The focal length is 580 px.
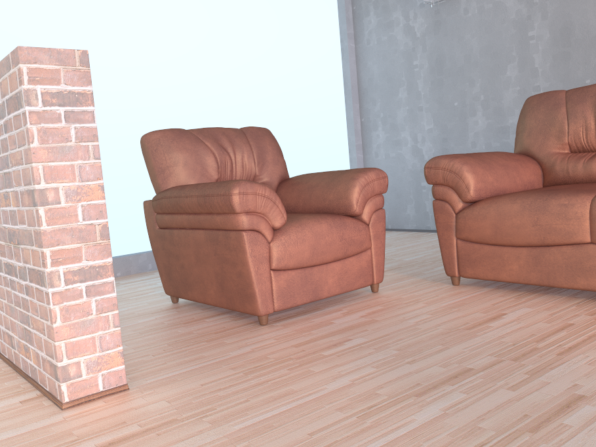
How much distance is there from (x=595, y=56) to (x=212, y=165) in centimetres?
272

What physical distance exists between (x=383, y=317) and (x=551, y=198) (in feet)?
2.86

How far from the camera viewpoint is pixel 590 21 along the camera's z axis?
12.9 ft

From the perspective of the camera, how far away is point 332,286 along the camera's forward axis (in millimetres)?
2686

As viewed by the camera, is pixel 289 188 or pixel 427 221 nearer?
pixel 289 188

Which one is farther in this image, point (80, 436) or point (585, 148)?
point (585, 148)

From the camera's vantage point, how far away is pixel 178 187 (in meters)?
2.71

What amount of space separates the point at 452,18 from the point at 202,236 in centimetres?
319

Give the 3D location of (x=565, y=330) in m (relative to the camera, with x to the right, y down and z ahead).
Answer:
(0.95, 0.38, 2.08)

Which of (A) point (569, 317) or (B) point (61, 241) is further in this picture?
(A) point (569, 317)

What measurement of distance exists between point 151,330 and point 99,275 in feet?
2.73

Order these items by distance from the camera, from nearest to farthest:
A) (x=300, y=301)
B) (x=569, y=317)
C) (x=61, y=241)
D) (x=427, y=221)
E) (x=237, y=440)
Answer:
(x=237, y=440), (x=61, y=241), (x=569, y=317), (x=300, y=301), (x=427, y=221)

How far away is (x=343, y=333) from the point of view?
2260 millimetres

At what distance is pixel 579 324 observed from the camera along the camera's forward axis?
2.13 metres

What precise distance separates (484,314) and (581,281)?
0.43 metres

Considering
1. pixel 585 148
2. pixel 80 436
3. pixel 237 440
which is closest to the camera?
pixel 237 440

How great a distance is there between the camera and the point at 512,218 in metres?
2.59

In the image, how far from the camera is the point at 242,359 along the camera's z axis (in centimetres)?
204

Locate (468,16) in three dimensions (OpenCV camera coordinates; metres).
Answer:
(1.34, -1.63, 4.60)

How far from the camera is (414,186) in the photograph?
17.2ft

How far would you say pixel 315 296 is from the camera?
103 inches

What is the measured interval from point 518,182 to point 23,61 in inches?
92.9

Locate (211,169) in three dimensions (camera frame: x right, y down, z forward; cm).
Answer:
(-45, -28, 299)
